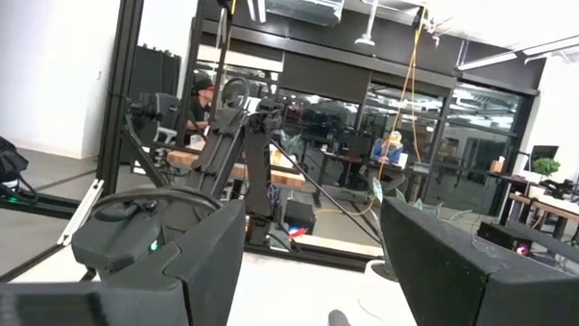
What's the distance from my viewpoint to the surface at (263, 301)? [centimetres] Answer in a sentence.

From the lens, the surface at (263, 301) is about 60.8 centimetres away.

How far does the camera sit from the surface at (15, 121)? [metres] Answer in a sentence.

The surface at (15, 121) is at a depth of 3.354 metres.

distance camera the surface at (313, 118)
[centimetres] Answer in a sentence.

Along the camera's viewing axis, the surface at (313, 118) is 384.1 centimetres out.

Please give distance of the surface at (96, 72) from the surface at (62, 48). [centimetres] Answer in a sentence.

Taking depth into account, the surface at (96, 72) and the surface at (62, 48) are 38.7 centimetres apart.

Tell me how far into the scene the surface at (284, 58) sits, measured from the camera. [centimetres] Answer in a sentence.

The surface at (284, 58) sits 376.7 centimetres from the camera.

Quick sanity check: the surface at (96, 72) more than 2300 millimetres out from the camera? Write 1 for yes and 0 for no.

1

